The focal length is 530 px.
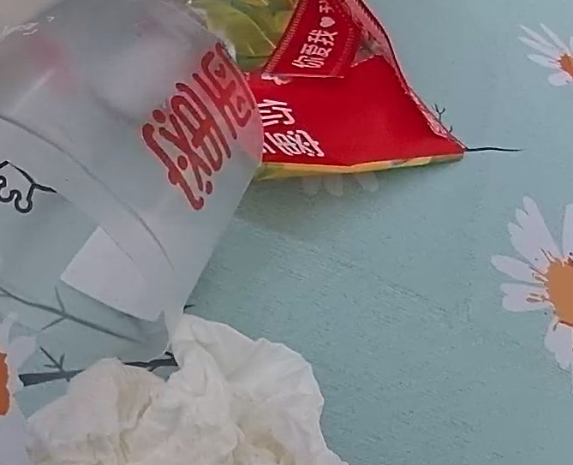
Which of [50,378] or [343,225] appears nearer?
[50,378]

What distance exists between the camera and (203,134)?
0.326ft

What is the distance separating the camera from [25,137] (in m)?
0.073

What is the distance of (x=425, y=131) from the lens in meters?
0.170

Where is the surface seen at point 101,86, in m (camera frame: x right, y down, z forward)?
(-0.030, -0.026, 0.085)

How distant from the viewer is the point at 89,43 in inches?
3.53

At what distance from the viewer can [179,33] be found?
102 millimetres

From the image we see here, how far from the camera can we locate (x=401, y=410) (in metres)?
0.131

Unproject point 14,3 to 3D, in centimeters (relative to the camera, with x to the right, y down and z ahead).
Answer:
(-7.1, -7.0, 12.7)

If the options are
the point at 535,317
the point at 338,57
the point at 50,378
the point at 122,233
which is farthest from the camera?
the point at 338,57

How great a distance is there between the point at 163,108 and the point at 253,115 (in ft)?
0.097

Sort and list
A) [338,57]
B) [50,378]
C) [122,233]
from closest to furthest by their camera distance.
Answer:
[122,233], [50,378], [338,57]

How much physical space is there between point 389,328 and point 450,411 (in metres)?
0.028

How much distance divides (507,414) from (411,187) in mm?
76

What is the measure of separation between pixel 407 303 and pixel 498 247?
0.042 m

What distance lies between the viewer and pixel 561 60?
23.2cm

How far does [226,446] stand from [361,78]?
0.429ft

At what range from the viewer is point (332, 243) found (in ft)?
0.509

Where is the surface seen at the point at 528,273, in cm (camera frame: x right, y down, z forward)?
(8.0, 0.9, 16.0)

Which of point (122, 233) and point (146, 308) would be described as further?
point (146, 308)

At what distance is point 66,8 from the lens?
9.7cm

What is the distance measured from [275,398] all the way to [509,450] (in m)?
0.073

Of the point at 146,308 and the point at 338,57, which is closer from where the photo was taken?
the point at 146,308
